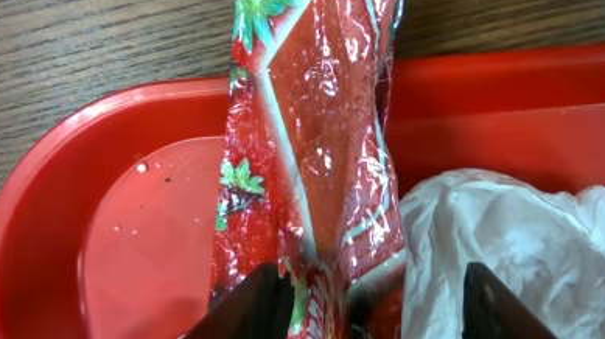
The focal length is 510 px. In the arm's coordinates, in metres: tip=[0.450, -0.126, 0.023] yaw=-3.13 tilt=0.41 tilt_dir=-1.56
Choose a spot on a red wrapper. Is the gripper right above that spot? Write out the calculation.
Red wrapper: pixel (308, 216)
Spot straight below the gripper: (371, 288)
Gap right in the picture ~ -0.011 m
Gap up in the picture ~ 0.016 m
Picture right, in the arm's axes = (cos(yaw), sin(yaw)) = (cos(-3.13), sin(-3.13)) = (-1.000, -0.012)
Picture up, in the arm's axes = (-sin(yaw), cos(yaw)) = (0.012, -1.000)
Move = gap right * picture right + gap up * picture up = -0.011 * (-1.000, -0.012) + 0.016 * (0.012, -1.000) = (0.011, -0.016) m
Goal = tip + move = (0.450, -0.126) + (0.011, -0.016) = (0.461, -0.142) m
Distance to move = sqrt(0.011**2 + (-0.016)**2) = 0.019 m
Lined up (within 0.02 m)? 0.019 < 0.02, so yes
